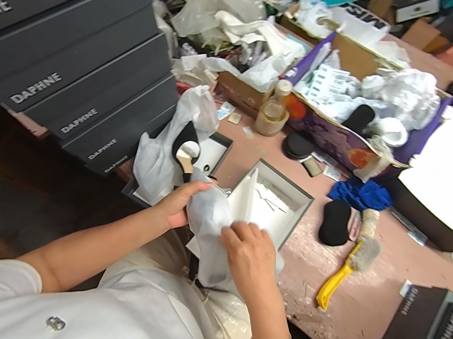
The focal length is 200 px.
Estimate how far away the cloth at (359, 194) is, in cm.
58.7
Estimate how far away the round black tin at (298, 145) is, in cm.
63.8
